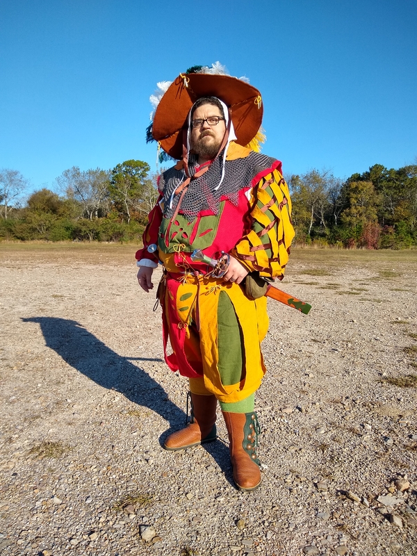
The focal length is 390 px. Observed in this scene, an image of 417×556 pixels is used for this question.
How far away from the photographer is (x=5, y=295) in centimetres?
761

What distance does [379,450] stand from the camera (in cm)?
246

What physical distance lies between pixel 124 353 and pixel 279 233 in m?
2.93

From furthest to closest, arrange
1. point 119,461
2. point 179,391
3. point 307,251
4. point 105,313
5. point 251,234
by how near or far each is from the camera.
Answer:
1. point 307,251
2. point 105,313
3. point 179,391
4. point 119,461
5. point 251,234

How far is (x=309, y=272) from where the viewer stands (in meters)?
12.7

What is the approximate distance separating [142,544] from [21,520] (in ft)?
2.04

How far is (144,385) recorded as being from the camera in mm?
3533

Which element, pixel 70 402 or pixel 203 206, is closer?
pixel 203 206

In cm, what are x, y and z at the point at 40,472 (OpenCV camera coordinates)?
(-98, 113, 225)

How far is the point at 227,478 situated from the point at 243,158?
72.2 inches

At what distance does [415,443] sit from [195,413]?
57.1 inches

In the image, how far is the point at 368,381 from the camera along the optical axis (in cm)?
357

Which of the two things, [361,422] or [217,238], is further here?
[361,422]

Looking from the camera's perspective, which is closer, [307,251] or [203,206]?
[203,206]

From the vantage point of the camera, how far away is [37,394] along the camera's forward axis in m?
3.29

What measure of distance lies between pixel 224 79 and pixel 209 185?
64cm

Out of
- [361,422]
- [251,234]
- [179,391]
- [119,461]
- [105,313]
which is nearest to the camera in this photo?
[251,234]

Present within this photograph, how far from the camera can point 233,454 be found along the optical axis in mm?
2256

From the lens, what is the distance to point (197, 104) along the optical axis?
228 cm

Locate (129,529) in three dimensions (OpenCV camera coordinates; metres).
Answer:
(-0.37, 1.18, 1.82)

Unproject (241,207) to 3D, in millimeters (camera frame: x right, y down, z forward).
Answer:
(178, -380, 2082)

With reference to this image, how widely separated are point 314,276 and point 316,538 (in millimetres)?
10018

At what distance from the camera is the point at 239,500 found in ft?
6.68
